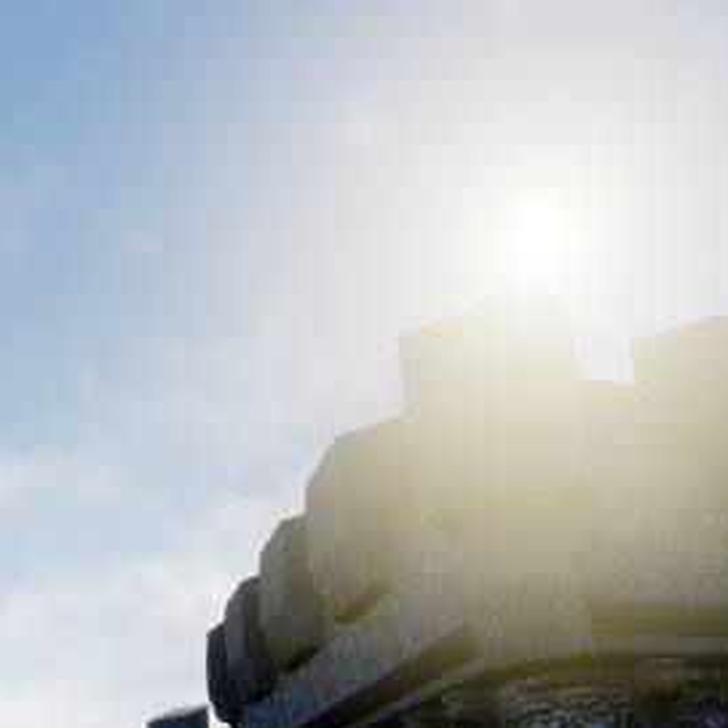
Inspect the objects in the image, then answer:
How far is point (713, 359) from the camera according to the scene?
8388mm

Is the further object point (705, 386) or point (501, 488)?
point (705, 386)

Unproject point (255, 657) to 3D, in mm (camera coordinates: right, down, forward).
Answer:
(-1727, 4719, 12958)

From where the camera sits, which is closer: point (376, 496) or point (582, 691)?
point (582, 691)

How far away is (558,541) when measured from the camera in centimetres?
693

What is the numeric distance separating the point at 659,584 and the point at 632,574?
0.26 m

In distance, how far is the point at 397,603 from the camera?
345 inches

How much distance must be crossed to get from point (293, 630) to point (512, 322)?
5.49 meters

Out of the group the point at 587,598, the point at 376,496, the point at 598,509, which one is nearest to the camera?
the point at 587,598

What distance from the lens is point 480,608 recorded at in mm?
6962

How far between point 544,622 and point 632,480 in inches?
66.0

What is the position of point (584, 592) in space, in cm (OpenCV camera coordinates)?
(178, 189, 684)

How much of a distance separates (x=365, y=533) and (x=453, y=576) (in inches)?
65.8

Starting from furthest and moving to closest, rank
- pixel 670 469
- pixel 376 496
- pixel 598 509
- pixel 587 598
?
pixel 376 496, pixel 670 469, pixel 598 509, pixel 587 598

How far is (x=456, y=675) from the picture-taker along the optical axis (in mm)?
7462

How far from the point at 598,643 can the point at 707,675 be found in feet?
4.77

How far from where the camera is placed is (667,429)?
8.14 metres

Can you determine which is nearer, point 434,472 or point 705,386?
point 434,472

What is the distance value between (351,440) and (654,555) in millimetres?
3617

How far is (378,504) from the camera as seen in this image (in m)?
9.39

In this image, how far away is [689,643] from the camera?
23.2 feet

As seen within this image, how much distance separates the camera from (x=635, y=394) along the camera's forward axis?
834cm

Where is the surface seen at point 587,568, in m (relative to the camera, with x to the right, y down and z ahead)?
(1.84, 1.74, 7.05)
